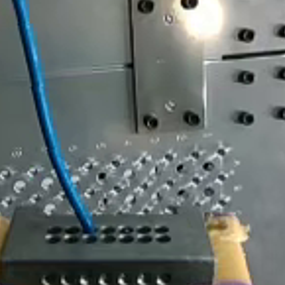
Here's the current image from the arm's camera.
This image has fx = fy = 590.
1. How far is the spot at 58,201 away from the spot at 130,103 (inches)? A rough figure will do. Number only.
4
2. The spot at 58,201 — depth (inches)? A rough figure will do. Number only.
17
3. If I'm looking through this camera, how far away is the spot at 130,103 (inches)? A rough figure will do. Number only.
17
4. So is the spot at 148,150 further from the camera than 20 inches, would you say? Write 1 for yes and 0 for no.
0
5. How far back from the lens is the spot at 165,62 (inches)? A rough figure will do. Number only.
16
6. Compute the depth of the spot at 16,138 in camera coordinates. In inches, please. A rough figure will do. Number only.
16
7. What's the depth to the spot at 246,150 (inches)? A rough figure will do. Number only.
18
